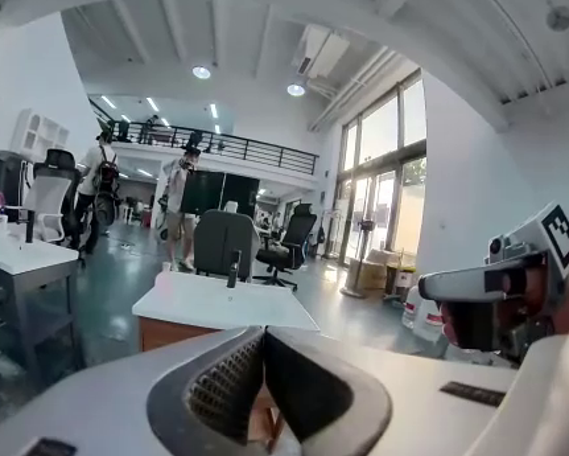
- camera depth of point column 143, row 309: 0.50 m
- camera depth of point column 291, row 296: 0.94 m
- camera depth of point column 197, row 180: 1.93 m
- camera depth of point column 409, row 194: 3.54 m
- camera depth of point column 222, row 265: 1.26 m
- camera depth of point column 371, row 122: 4.85 m
